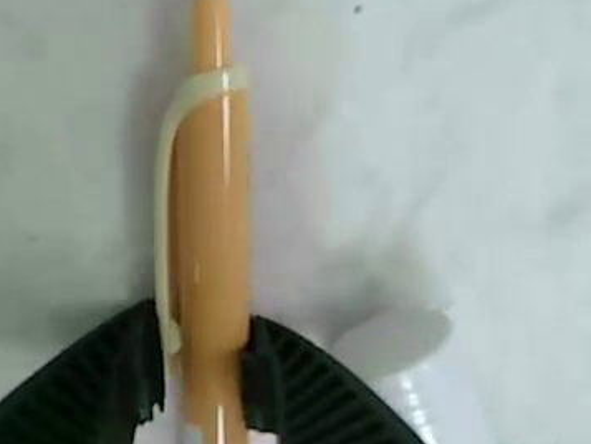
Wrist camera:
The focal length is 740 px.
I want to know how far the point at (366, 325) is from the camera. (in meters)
0.134 meters
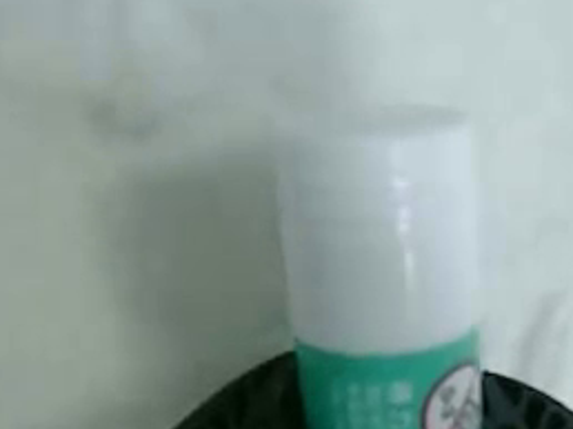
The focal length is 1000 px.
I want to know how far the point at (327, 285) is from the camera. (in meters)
0.116 meters
